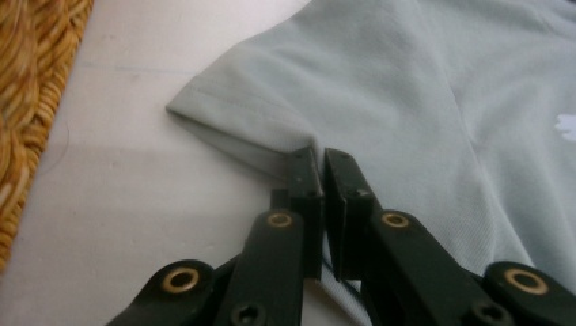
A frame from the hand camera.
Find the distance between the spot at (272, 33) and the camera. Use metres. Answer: 0.142
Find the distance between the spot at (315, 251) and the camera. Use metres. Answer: 0.078
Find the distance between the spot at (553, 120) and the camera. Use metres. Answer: 0.148
